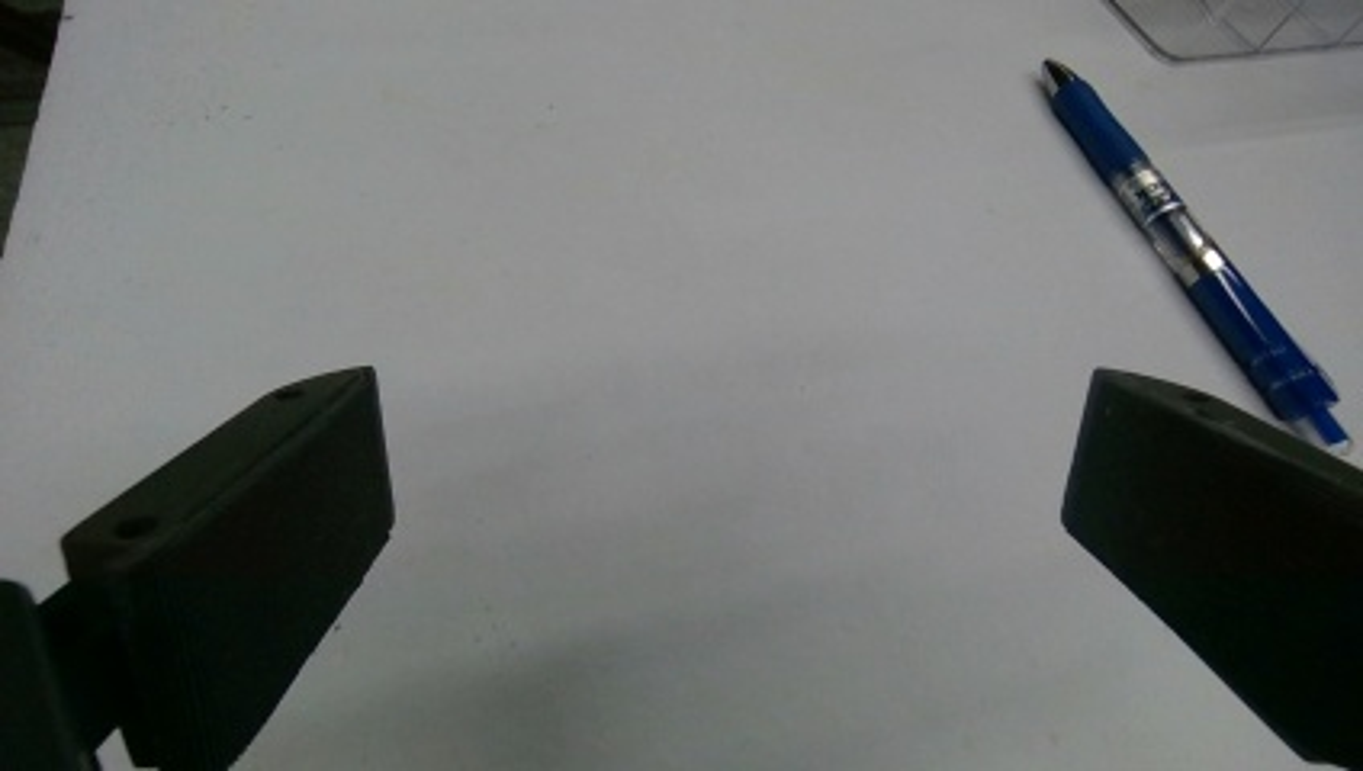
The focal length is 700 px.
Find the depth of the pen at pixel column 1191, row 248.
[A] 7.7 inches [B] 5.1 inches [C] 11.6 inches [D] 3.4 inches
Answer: [A] 7.7 inches
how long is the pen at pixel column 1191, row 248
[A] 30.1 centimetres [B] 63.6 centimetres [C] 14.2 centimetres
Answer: [C] 14.2 centimetres
